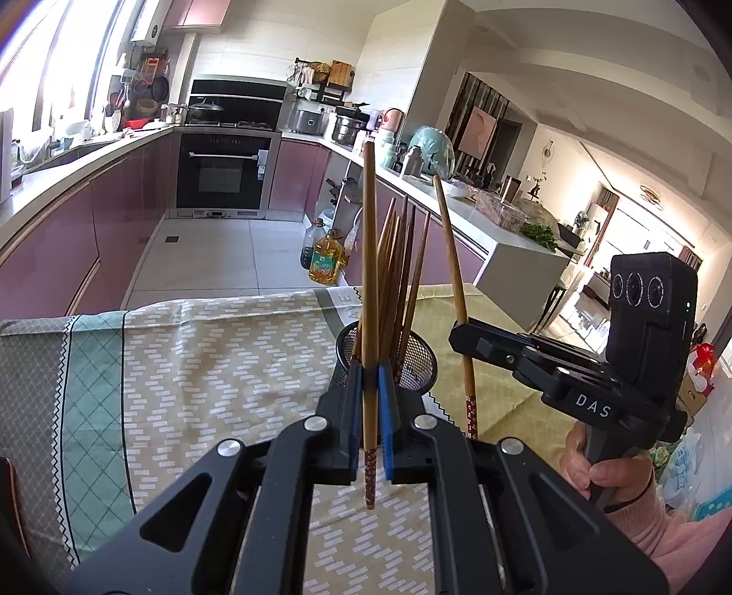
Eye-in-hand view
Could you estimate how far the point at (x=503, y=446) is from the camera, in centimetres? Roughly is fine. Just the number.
7
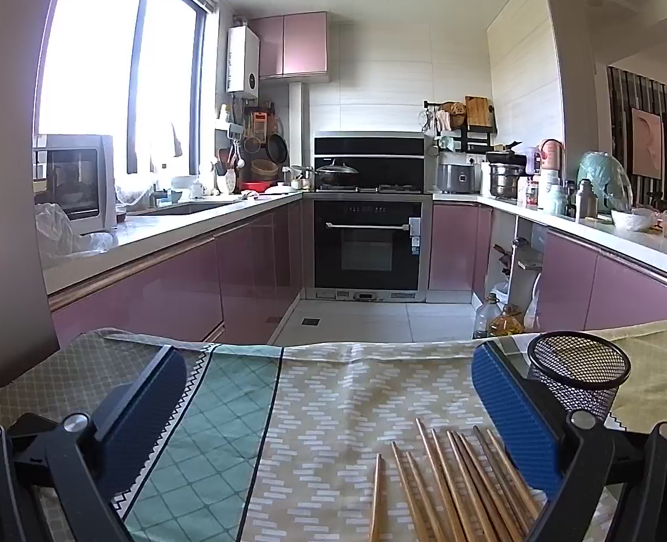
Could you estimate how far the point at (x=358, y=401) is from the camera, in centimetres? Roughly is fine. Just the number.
33
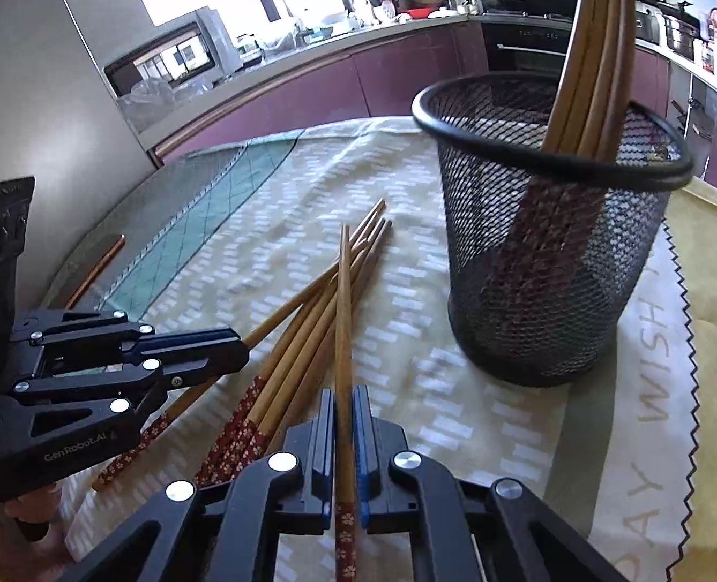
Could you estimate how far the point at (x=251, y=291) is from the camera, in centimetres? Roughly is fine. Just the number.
20
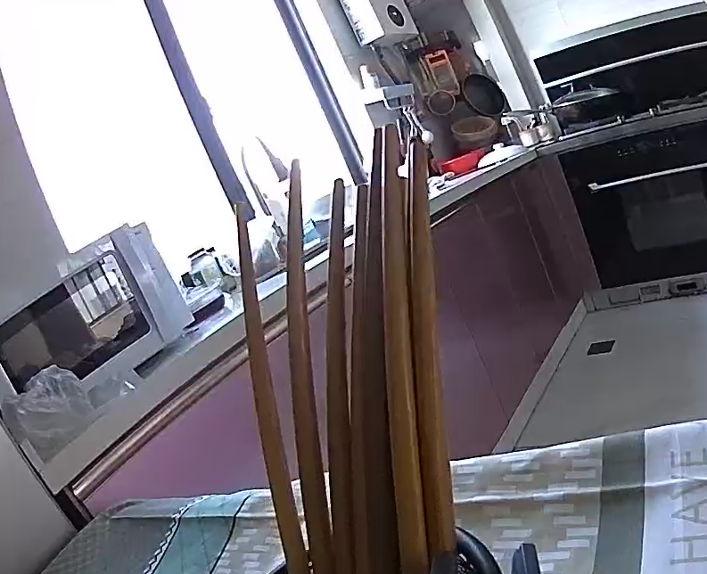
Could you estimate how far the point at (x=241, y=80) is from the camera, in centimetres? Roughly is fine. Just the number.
210
